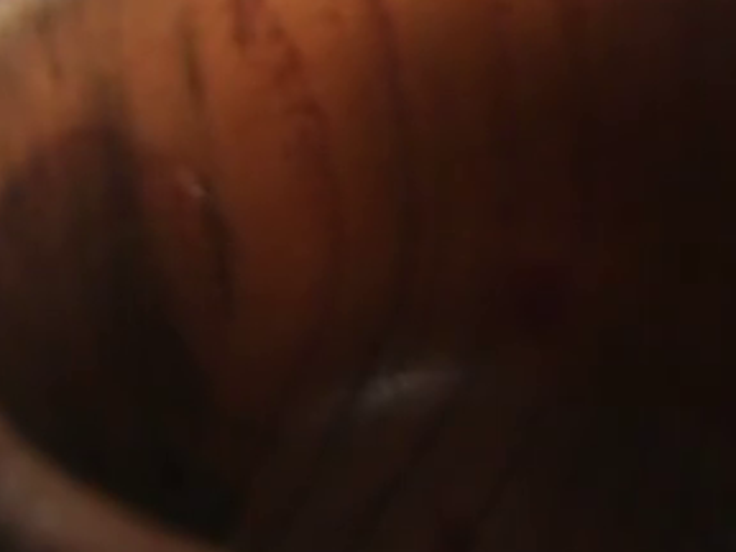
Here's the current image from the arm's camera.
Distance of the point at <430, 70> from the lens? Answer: 11.1 centimeters
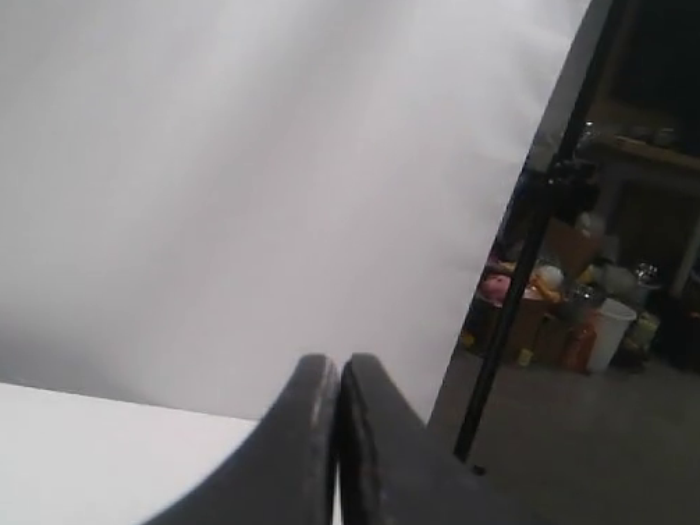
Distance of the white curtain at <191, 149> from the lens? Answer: 71.2 centimeters
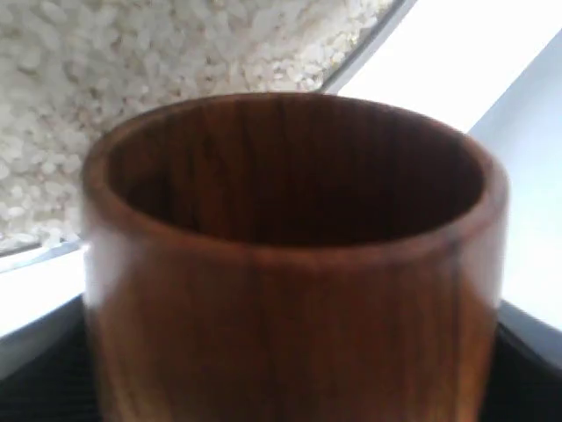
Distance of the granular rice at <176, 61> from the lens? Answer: 10.3 centimeters
